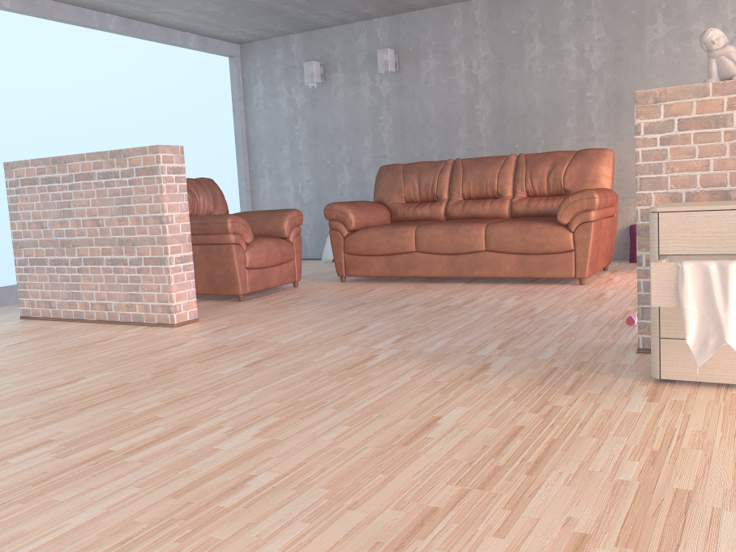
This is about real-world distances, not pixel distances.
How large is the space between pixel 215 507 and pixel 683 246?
171cm

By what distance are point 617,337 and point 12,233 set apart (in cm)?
388

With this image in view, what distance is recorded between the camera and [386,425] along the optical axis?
2224 mm

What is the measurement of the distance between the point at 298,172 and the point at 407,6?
84.6 inches

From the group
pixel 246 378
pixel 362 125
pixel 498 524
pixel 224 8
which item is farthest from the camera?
pixel 362 125

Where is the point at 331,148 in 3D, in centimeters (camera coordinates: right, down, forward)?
(-40, -138, 776)

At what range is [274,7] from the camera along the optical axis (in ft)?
21.9

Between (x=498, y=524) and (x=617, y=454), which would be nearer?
(x=498, y=524)

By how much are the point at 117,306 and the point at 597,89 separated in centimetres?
447

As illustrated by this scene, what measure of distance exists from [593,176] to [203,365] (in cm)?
356

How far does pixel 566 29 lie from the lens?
6436 mm

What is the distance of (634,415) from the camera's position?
2192 mm

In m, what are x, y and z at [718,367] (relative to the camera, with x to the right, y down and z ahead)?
(1.17, 0.31, 2.41)

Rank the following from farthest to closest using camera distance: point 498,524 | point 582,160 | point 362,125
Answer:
point 362,125 > point 582,160 > point 498,524

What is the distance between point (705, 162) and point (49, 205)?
381 centimetres

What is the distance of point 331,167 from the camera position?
25.6 ft

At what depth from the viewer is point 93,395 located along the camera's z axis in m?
2.78

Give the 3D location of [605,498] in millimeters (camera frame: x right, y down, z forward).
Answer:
(539, 505, 1637)

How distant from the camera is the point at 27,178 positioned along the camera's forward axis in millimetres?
4666

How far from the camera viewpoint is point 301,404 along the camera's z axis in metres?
2.50

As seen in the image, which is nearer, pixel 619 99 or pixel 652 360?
pixel 652 360

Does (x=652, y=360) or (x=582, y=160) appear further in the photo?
(x=582, y=160)

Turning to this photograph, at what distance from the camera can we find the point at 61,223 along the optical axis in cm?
457
